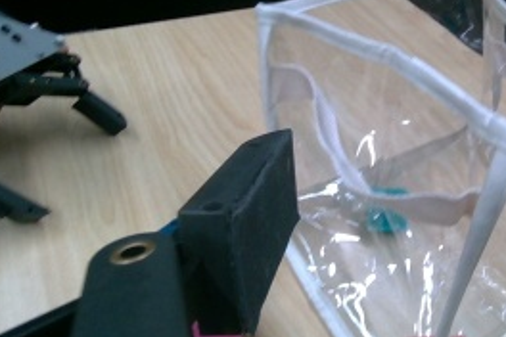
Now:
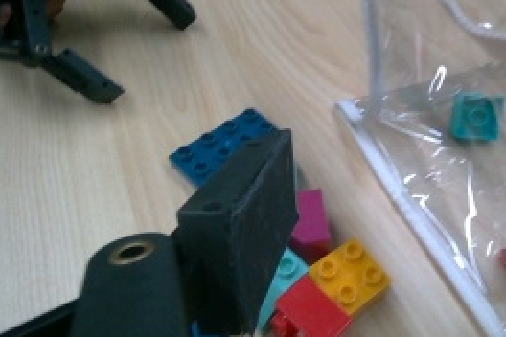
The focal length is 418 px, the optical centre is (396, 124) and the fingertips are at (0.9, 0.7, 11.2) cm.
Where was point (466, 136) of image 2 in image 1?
[375, 229]
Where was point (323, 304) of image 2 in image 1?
out of view
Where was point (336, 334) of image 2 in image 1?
out of view
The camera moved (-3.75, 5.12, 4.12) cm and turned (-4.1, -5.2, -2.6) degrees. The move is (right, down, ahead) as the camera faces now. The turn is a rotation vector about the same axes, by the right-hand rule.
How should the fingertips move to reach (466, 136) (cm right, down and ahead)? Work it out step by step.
Same point in image 1: (375, 229)
Lens distortion: small
Corrected for the turn = (375, 229) rotated by (4.1, 5.2, 2.6) degrees = (409, 197)
Parallax in y = 197 - 136 = 61 px
Pixels from centre = 197 - 124 = 73 px
Depth = (focal length × move down - pixels from centre × move ahead) / parallax = (418 × 5.12 - 73 × 4.12) / 61 = (2140.16 - 300.76) / 61 = 1839.4 / 61 = 30.2 cm
Right of the camera = (x - centre x) × depth / focal length = (466 - 396) × 30.2 / 418 = 5.1 cm
Down from the camera = (y - centre y) × depth / focal length = (136 - 124) × 30.2 / 418 = 0.9 cm
Offset = (right, down, depth) - fingertips = (5.1, 0.9, 30.2) - (0.9, 0.7, 11.2) = (4.2, 0.2, 19.0) cm
Between the fingers? no
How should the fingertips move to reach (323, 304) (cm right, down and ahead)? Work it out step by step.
Same point in image 1: out of view, so can't triangulate
Estimated depth ≈ 18.8 cm
Right of the camera = (x - centre x) × depth / focal length = (323 - 396) × 18.8 / 418 = -3.3 cm
Down from the camera = (y - centre y) × depth / focal length = (304 - 124) × 18.8 / 418 = 8.1 cm
Offset = (right, down, depth) - fingertips = (-3.3, 8.1, 18.8) - (0.9, 0.7, 11.2) = (-4.2, 7.4, 7.6) cm
Between the fingers? no
